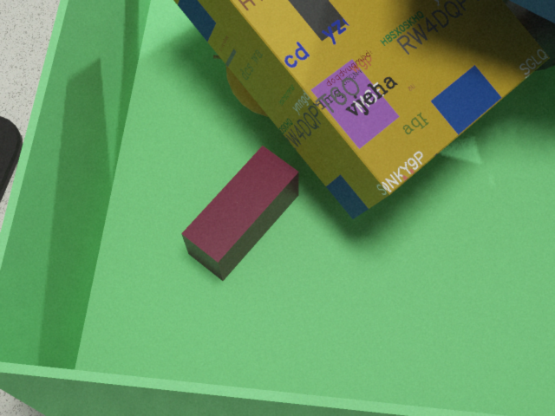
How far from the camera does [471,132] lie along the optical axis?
0.64 m

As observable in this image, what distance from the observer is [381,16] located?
1.743 ft

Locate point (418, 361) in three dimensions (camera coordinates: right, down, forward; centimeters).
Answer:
(9.6, 10.5, 56.9)

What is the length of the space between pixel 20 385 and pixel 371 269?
263mm

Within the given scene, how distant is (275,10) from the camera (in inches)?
20.10

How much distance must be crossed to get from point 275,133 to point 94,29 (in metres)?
0.16

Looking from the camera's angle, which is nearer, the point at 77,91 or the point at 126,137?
the point at 77,91

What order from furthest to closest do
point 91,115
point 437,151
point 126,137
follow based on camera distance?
point 126,137 > point 91,115 > point 437,151

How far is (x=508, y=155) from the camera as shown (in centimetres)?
62.9

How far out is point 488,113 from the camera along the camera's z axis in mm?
644

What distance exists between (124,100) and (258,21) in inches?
6.81

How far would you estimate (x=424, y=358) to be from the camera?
1.871 feet

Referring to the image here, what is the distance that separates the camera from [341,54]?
0.52 m

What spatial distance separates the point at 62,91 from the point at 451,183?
0.954ft

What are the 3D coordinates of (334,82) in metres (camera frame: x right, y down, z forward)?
(0.035, -0.077, 0.509)

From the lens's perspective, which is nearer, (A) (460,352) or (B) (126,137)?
(A) (460,352)

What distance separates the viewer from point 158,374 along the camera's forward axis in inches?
22.44

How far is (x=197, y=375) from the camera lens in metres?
0.57

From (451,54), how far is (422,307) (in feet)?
0.58

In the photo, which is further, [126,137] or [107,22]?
[126,137]

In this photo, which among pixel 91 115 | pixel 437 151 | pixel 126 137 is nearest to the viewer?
pixel 437 151

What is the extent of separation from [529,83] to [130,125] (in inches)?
12.35

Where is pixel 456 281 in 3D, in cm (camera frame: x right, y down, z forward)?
(12.7, 5.2, 59.1)
